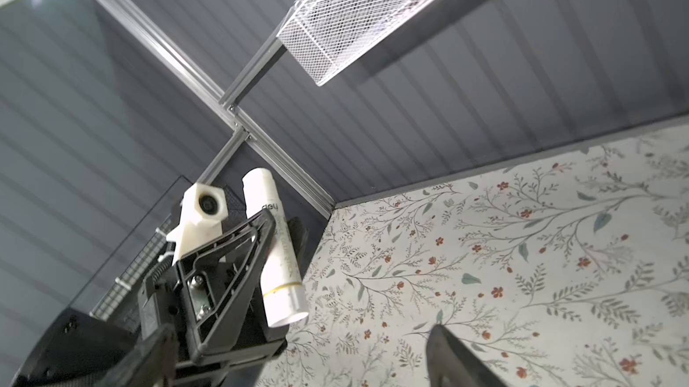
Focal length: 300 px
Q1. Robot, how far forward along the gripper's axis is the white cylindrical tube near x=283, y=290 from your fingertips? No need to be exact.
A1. Approximately 6 cm.

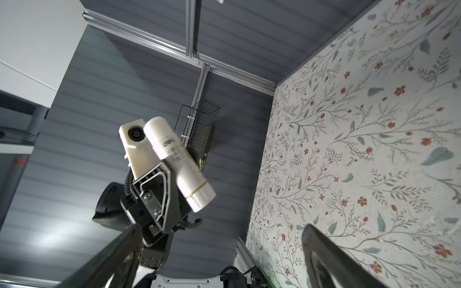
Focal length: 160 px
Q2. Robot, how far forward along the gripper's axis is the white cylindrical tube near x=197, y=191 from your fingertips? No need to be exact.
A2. Approximately 5 cm.

